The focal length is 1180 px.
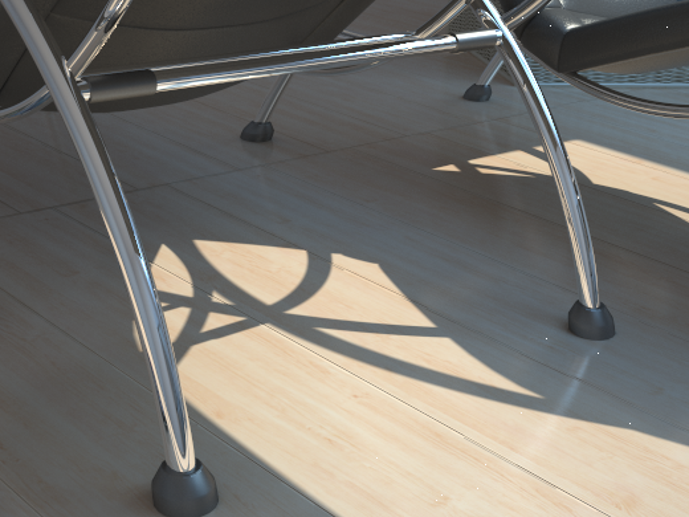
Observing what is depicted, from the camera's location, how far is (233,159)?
2.57 meters

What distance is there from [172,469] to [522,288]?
2.74 feet

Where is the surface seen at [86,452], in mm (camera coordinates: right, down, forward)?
(-309, 233, 1435)

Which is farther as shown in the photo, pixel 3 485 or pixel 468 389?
pixel 468 389

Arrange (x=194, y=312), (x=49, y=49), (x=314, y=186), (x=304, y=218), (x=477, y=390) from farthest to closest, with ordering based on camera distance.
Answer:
(x=314, y=186) → (x=304, y=218) → (x=194, y=312) → (x=477, y=390) → (x=49, y=49)

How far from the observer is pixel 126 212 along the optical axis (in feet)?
4.34

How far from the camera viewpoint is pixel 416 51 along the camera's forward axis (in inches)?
67.2

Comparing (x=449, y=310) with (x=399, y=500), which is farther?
(x=449, y=310)

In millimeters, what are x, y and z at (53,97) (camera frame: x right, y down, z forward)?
(-330, -183, 1349)

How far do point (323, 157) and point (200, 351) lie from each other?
100 cm

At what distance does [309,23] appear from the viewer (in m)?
1.94

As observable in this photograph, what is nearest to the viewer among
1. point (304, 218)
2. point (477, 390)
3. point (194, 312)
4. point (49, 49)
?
point (49, 49)

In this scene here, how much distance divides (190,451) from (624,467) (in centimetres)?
54

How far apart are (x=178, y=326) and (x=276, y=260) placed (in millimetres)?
311

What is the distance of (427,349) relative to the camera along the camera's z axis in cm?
174

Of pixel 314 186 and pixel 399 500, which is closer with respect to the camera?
pixel 399 500

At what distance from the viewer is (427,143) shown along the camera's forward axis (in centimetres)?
277

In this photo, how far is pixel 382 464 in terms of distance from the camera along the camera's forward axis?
144 centimetres

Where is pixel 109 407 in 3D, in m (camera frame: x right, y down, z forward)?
(-0.30, 0.19, 1.54)

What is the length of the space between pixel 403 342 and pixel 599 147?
1.25m

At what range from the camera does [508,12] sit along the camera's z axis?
208 centimetres

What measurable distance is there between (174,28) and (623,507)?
2.97 ft

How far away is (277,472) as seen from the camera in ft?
4.64
